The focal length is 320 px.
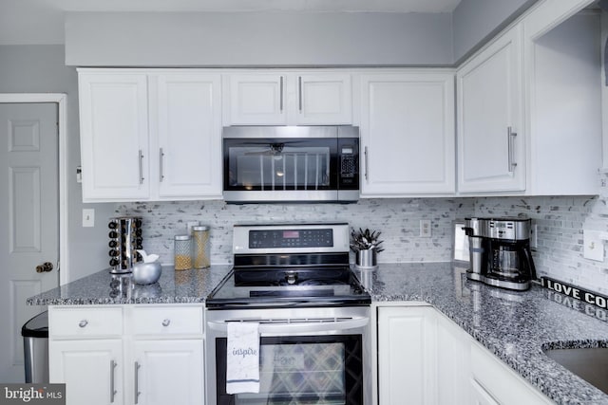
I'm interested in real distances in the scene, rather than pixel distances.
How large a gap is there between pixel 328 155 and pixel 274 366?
3.70ft

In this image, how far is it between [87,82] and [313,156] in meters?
1.36

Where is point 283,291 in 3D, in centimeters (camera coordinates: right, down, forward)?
(-10, 44, 158)

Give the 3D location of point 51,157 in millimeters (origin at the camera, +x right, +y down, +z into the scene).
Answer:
(-1728, -306, 2176)

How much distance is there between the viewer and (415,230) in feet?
7.20

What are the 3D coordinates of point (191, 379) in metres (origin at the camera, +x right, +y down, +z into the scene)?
(-0.53, 0.83, 1.48)

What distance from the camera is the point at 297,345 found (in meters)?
1.46

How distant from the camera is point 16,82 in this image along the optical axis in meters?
2.18

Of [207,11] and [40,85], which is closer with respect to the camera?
[207,11]

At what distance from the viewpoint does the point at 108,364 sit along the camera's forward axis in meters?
1.50

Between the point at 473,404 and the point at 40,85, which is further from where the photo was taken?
the point at 40,85

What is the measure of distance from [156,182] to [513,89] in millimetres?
1861

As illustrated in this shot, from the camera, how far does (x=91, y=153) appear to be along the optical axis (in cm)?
182

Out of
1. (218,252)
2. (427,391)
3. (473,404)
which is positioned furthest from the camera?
(218,252)

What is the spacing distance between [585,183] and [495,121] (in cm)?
44

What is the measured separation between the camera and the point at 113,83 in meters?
1.83

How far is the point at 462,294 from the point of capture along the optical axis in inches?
57.3

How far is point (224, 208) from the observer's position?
2170 millimetres

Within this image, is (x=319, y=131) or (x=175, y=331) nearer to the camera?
(x=175, y=331)

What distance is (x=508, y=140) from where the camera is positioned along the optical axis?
1377 mm

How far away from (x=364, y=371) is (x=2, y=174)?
2.63 meters

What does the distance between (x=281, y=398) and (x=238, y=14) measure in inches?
80.6

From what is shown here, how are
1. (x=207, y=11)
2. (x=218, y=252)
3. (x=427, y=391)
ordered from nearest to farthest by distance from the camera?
(x=427, y=391) < (x=207, y=11) < (x=218, y=252)
